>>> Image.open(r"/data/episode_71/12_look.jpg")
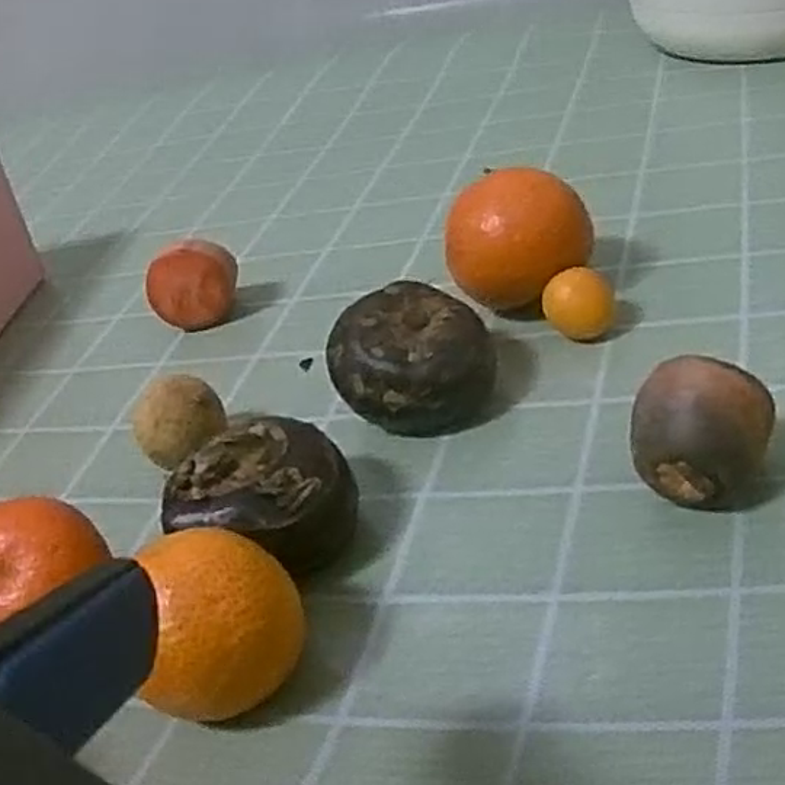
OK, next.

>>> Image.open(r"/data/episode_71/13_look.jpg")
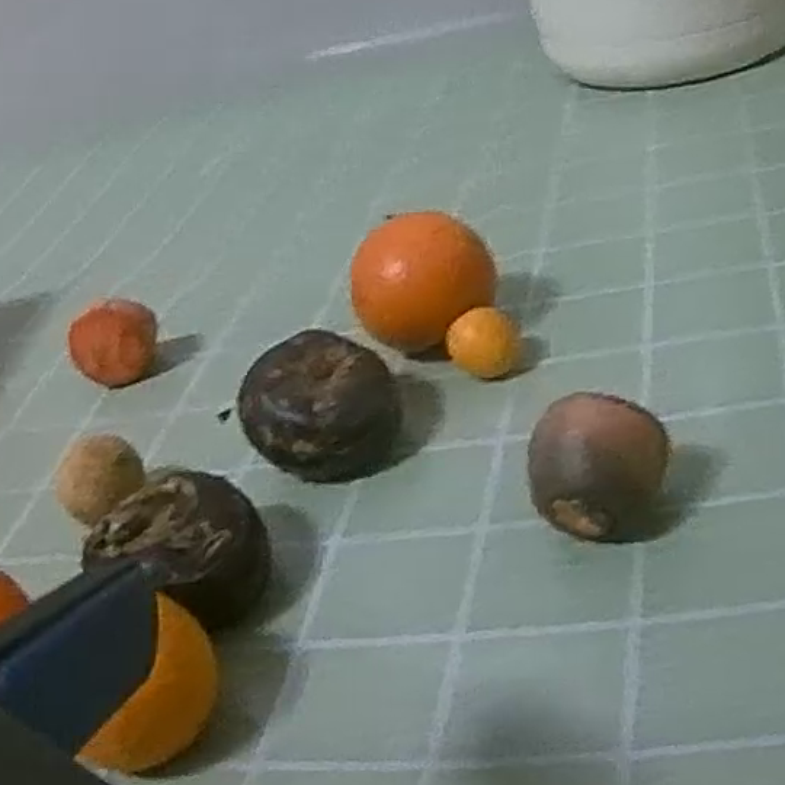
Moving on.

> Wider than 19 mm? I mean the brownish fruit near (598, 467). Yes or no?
yes
